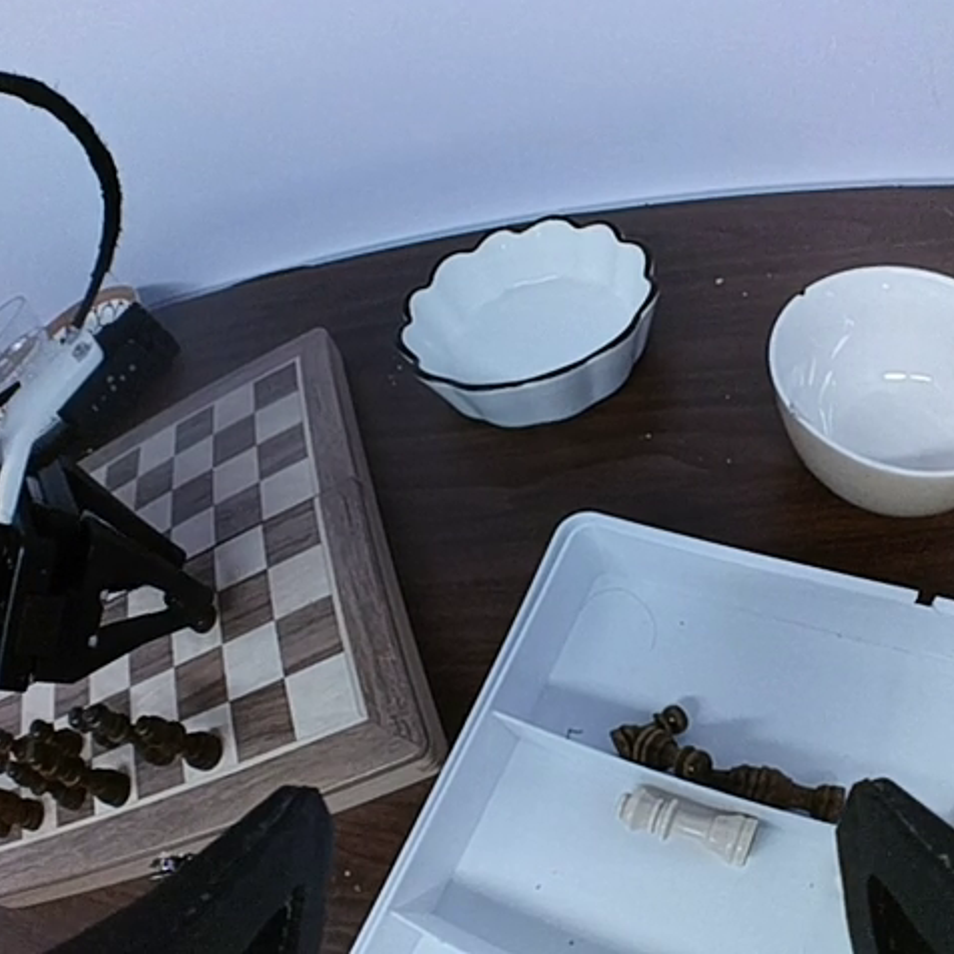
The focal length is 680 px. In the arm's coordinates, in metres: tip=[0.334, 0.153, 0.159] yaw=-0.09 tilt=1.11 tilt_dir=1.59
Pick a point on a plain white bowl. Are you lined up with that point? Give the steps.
Plain white bowl: pixel (910, 377)
Going straight down, the gripper lands at: (679, 887)
Offset right in the picture ≈ 0.131 m
Offset up in the picture ≈ 0.198 m
Picture right, in the arm's axes = (cos(yaw), sin(yaw)) = (cos(-0.09), sin(-0.09)) = (0.996, -0.090)
Picture up, in the arm's axes = (-sin(yaw), cos(yaw)) = (0.090, 0.996)
Move = offset right × picture right + offset up × picture up = 0.131 × (0.996, -0.090) + 0.198 × (0.090, 0.996) = (0.148, 0.185) m
Goal = tip + move = (0.334, 0.153) + (0.148, 0.185) = (0.482, 0.338) m
Length of the move = √(0.148² + 0.185²) = 0.237 m
Lined up (within 0.02 m)? 0.237 ≥ 0.02, so no
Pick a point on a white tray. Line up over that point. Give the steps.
White tray: pixel (808, 672)
Going straight down, the gripper lands at: (679, 887)
Offset right in the picture ≈ 0.054 m
Offset up in the picture ≈ 0.075 m
Picture right, in the arm's axes = (cos(yaw), sin(yaw)) = (cos(-0.09), sin(-0.09)) = (0.996, -0.090)
Picture up, in the arm's axes = (-sin(yaw), cos(yaw)) = (0.090, 0.996)
Move = offset right × picture right + offset up × picture up = 0.054 × (0.996, -0.090) + 0.075 × (0.090, 0.996) = (0.061, 0.070) m
Goal = tip + move = (0.334, 0.153) + (0.061, 0.070) = (0.395, 0.223) m
Length of the move = √(0.061² + 0.070²) = 0.093 m
Lined up before moving (within 0.02 m)? 0.093 ≥ 0.02, so no
